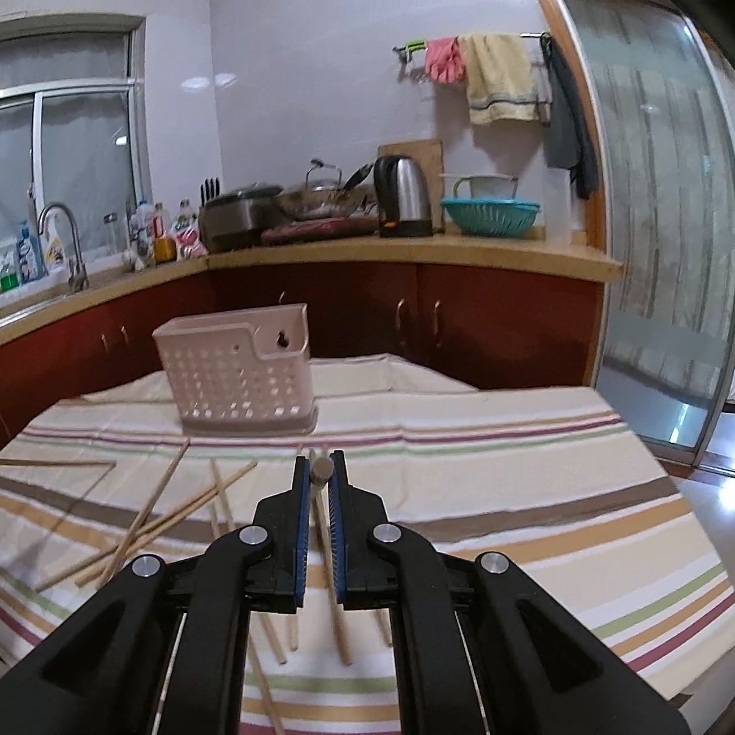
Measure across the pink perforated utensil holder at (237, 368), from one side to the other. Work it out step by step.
True size ≈ 15.7 cm
Opposite edges: (229, 311), (239, 434)
Size in the image = √((239 - 229)² + (434 - 311)²) = 123 px
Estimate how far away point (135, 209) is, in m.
1.27
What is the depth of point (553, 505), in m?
0.26
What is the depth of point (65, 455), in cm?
41.3
